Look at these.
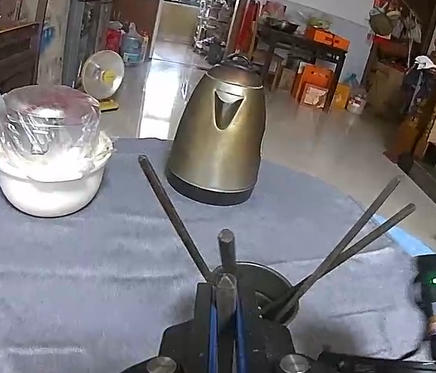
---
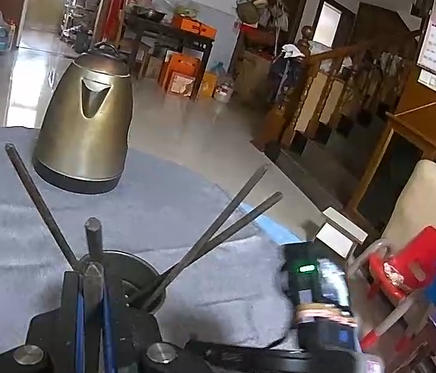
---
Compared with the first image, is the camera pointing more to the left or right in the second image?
Right.

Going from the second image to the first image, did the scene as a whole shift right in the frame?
Yes.

